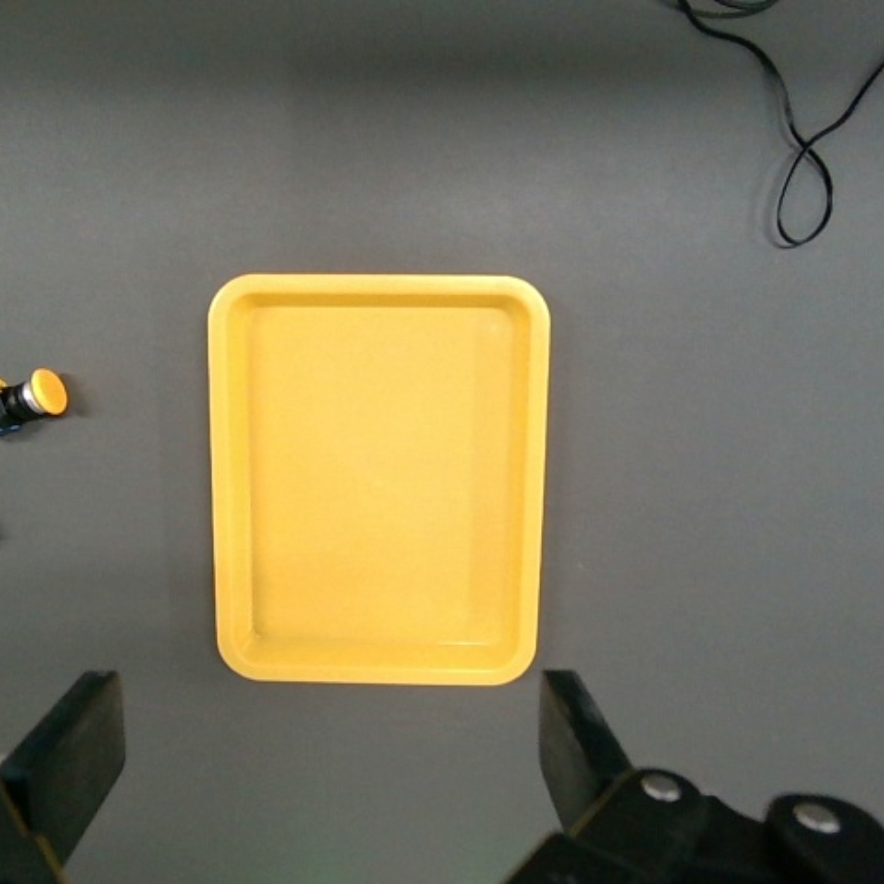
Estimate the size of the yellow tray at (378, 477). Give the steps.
True size ≈ 33.7 cm
Opposite edges: (378, 275), (378, 684)
Size in the image = 684 − 275 = 409 px
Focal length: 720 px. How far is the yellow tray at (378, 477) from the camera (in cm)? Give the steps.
Depth = focal length × true size ÷ size in the image = 720 × 33.7 ÷ 409 = 59.3 cm
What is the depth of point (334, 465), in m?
0.600
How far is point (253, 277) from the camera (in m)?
0.557
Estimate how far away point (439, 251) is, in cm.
57.3
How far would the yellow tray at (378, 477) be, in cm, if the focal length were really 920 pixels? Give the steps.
Depth = focal length × true size ÷ size in the image = 920 × 33.7 ÷ 409 = 75.8 cm
